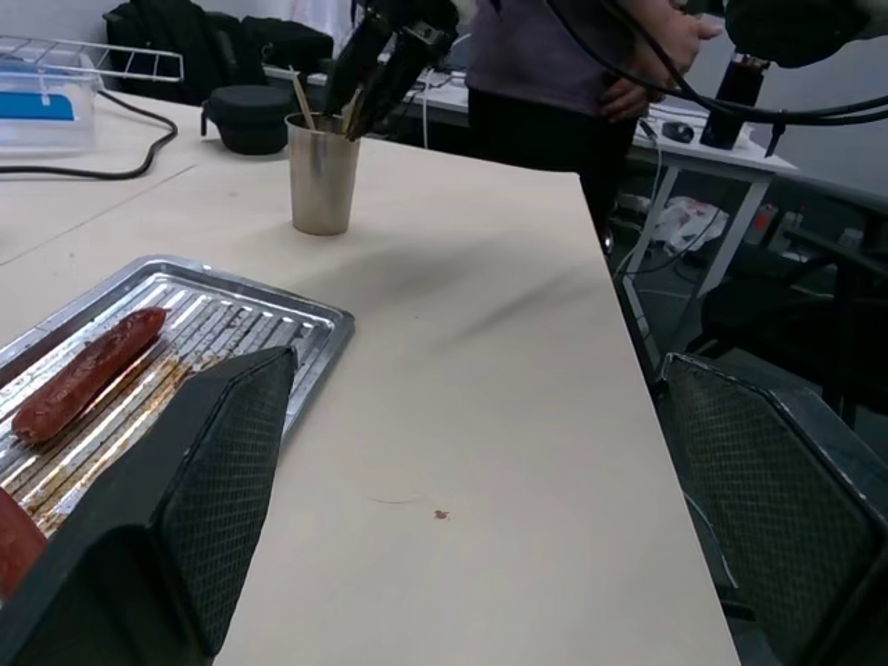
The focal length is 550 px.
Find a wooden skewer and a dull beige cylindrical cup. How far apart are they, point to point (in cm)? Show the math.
Wooden skewer: at (300, 96), depth ≈ 43.1 cm
Dull beige cylindrical cup: at (322, 156), depth ≈ 41.2 cm
Gap across the image ≈ 5.9 cm
Depth gap = 43.1 - 41.2 = 1.9 cm
Total distance = √(gap across the image² + depth gap²) = √(5.9² + 1.9²) = 6.2 cm
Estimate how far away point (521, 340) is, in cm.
36.0
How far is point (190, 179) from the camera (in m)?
0.509
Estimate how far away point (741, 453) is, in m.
0.078
